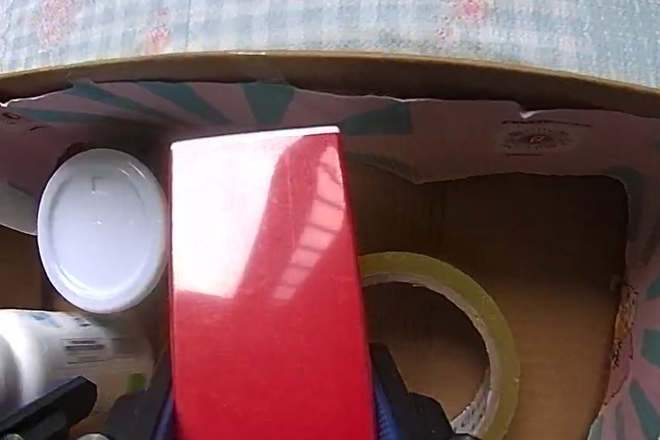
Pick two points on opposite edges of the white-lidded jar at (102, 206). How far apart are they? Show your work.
True size ≈ 6.8 cm
Edges: (102, 148), (102, 314)
Apparent size = 314 − 148 = 166 px
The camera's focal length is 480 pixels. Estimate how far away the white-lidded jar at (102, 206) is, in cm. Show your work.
Depth = focal length × true size / apparent size = 480 × 6.8 / 166 = 19.7 cm
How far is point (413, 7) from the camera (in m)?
0.19
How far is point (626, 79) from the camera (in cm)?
15.9
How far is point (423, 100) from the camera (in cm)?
11.2
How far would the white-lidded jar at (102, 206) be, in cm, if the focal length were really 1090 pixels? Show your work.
Depth = focal length × true size / apparent size = 1090 × 6.8 / 166 = 44.7 cm
